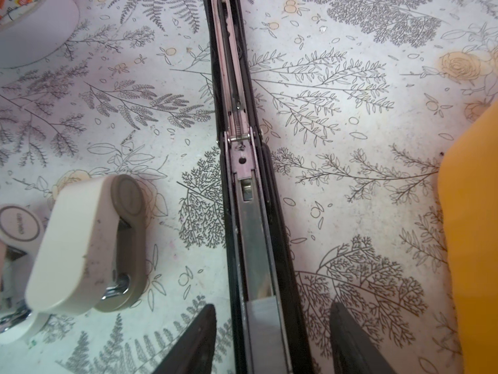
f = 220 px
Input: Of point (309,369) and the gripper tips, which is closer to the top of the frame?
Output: the gripper tips
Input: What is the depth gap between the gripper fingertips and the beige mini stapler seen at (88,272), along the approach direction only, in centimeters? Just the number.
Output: 0.6
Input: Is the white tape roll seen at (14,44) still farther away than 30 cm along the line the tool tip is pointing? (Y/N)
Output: N
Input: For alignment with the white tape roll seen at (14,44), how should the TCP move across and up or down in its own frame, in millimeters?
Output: left: 202, up: 106
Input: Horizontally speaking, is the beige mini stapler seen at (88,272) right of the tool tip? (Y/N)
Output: N
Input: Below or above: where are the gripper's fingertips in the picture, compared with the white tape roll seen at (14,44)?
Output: below
